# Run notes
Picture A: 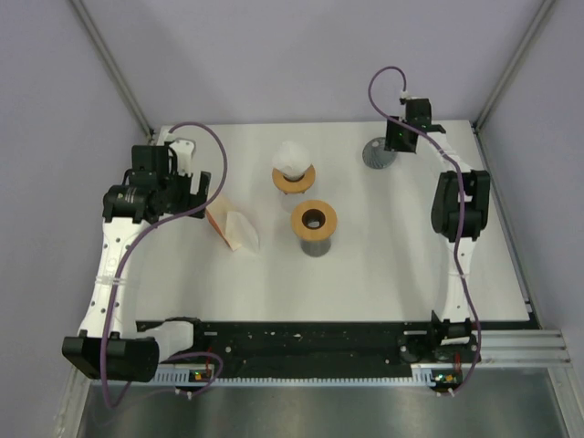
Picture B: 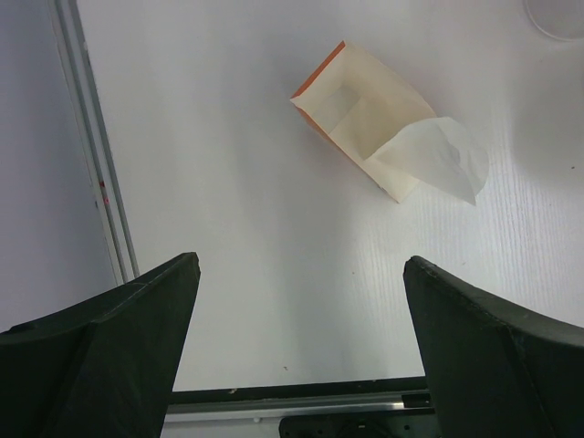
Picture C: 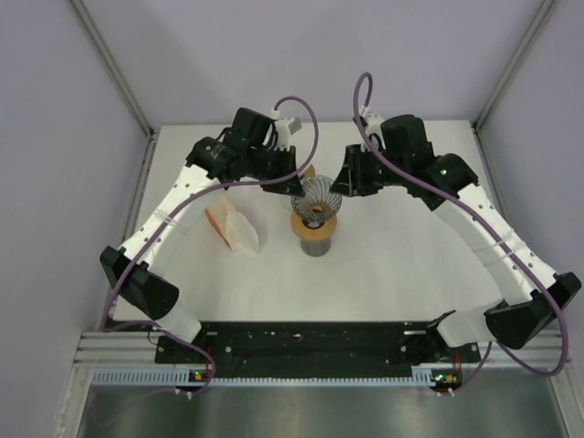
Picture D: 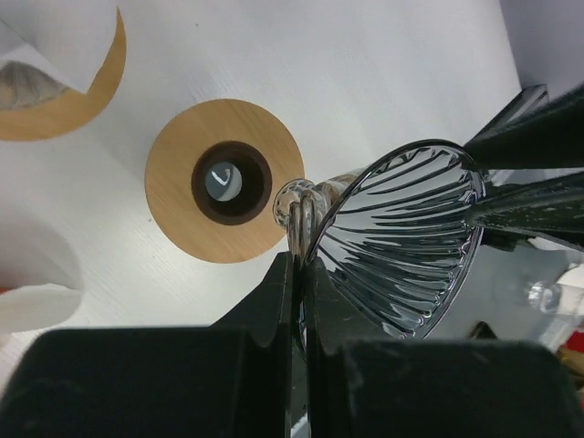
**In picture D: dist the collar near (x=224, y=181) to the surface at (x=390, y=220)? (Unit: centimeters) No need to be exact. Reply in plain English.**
They're about 14 centimetres apart.

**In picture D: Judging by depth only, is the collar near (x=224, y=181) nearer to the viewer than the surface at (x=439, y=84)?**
Yes.

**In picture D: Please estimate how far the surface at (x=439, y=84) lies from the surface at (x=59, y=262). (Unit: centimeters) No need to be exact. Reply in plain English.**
I get 54 centimetres.

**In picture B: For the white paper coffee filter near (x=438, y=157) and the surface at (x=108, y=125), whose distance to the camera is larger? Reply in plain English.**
the surface at (x=108, y=125)

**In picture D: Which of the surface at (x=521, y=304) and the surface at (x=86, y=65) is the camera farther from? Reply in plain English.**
The more distant is the surface at (x=521, y=304).

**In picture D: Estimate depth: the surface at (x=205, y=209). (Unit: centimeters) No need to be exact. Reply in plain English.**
I'd estimate 25 centimetres.

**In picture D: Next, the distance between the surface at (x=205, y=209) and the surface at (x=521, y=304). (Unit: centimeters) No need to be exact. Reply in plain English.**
I get 75 centimetres.

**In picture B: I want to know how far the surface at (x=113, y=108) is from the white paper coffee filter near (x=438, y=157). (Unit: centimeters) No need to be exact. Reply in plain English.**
~35 centimetres

